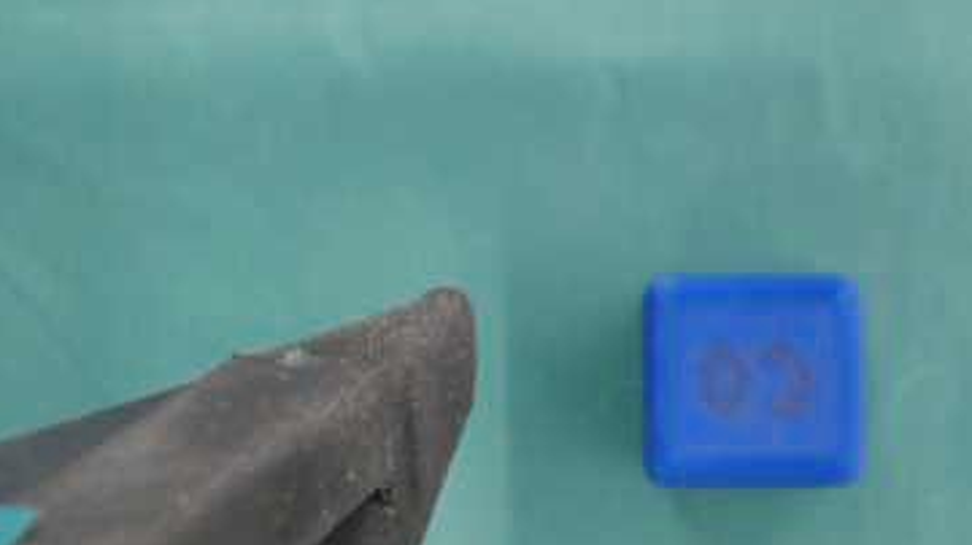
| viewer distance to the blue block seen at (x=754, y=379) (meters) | 0.309 |
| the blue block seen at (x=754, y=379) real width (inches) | 1.6 |
